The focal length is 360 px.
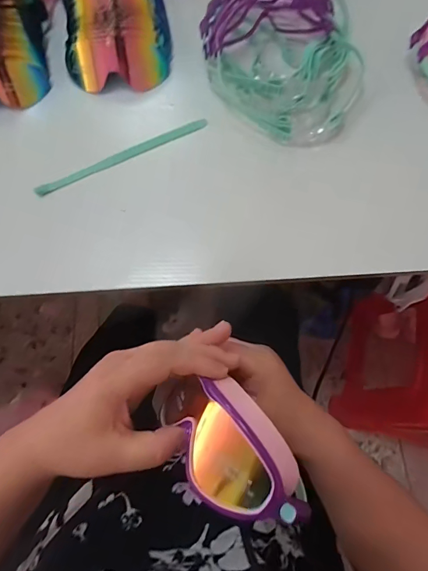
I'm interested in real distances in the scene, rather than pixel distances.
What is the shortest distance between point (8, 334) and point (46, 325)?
10.9 centimetres

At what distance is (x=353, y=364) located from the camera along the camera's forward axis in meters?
1.02

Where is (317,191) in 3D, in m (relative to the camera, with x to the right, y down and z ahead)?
(0.279, -0.253, 0.928)

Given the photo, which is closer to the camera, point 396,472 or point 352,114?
point 352,114

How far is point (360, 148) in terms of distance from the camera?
867 millimetres

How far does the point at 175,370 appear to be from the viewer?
258 mm

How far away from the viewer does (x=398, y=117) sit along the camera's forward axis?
802 mm

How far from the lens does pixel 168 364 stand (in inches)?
10.14

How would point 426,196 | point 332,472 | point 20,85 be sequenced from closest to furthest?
1. point 332,472
2. point 20,85
3. point 426,196

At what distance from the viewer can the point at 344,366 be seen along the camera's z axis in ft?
3.37

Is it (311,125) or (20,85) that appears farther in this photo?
(20,85)

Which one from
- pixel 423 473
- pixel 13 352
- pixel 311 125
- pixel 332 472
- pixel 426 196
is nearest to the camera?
pixel 332 472

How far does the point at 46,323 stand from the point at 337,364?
90.0 cm

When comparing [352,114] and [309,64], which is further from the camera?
[352,114]

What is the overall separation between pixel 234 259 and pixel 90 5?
0.71 m

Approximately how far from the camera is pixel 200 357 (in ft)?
0.86

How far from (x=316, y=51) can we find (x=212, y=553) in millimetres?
547

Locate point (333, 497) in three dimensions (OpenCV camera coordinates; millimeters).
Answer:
(102, 178, 316)

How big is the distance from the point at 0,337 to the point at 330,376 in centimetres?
99.0

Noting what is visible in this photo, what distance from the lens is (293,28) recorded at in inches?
18.63

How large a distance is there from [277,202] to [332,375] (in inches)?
20.21

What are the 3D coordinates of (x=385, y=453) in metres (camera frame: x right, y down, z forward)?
(0.487, 0.469, 1.035)

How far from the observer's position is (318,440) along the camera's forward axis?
12.77 inches
